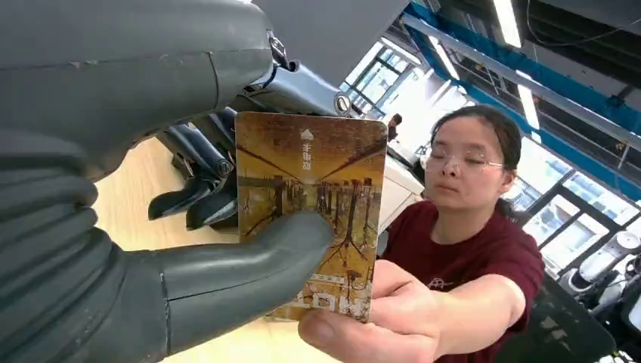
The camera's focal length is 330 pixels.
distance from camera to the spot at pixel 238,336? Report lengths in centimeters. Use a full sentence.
The camera is separated from the spot at pixel 238,336 by 38.0 centimetres.

